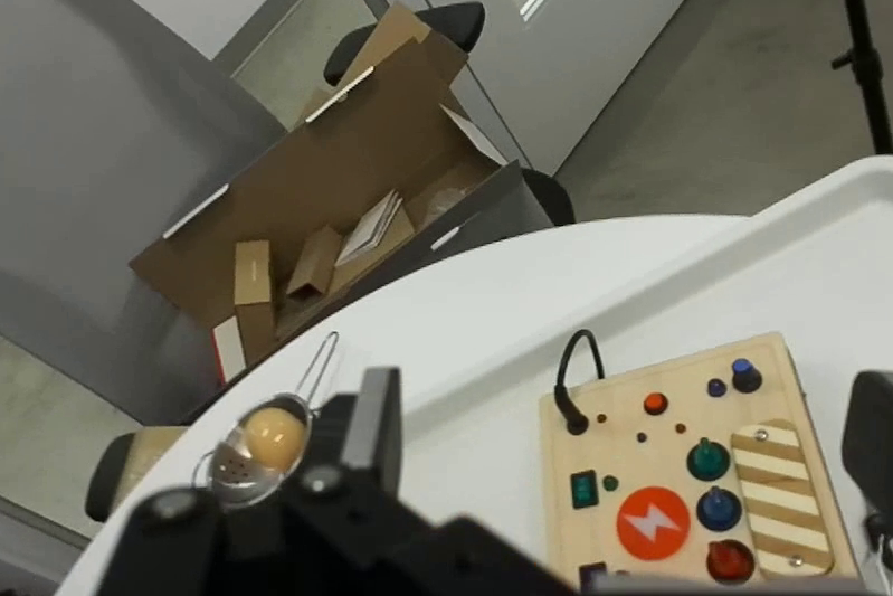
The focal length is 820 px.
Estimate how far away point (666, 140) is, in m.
1.77
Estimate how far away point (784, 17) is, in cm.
181.4
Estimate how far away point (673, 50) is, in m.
1.94
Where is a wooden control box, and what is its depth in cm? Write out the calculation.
Pixel: (672, 460)
Opposite edges: (543, 526), (821, 452)
Apparent size = sqrt((821 - 543)^2 + (526 - 452)^2) = 288 px
Actual size ≈ 15.7 cm
Depth = focal length * actual size / apparent size = 820 * 15.7 / 288 = 44.7 cm
